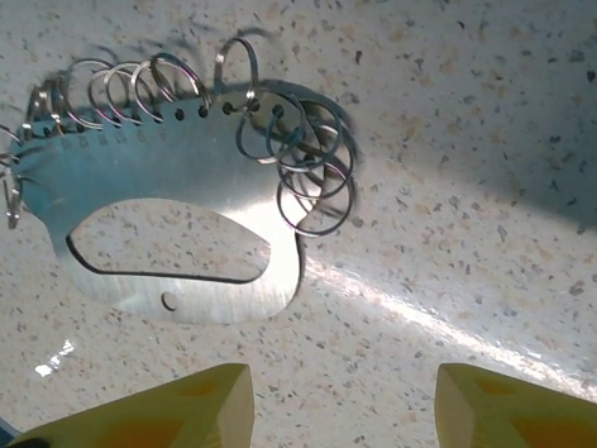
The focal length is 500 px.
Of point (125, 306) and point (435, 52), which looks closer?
point (435, 52)

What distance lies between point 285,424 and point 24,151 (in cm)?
15.4

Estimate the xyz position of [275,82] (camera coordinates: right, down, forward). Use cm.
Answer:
(-0.7, -4.3, 15.2)

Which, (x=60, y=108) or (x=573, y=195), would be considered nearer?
(x=573, y=195)

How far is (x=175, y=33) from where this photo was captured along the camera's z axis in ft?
0.54

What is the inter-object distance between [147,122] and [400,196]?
94mm

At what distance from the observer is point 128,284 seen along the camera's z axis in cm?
20.7

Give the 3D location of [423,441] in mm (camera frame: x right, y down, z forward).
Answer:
(40, 70, 158)

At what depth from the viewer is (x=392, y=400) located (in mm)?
160

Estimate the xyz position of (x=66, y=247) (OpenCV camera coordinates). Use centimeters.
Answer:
(-9.9, 1.0, 21.9)

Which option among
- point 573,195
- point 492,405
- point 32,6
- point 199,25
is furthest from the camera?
point 32,6

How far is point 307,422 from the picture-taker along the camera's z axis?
18.0cm

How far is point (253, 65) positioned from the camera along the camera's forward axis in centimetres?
15.3

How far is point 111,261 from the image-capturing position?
211 millimetres

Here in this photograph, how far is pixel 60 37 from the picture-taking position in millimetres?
192

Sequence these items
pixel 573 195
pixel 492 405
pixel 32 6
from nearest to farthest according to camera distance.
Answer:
pixel 492 405 → pixel 573 195 → pixel 32 6

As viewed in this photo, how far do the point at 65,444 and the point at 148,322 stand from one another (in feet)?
0.48

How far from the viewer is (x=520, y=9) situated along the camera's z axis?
11.3 centimetres

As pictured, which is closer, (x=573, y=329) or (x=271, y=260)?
(x=573, y=329)

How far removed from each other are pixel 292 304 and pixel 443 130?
7.7 cm

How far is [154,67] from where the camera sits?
6.34 inches

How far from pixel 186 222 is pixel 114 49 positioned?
0.07 m

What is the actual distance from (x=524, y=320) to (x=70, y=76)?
183 millimetres
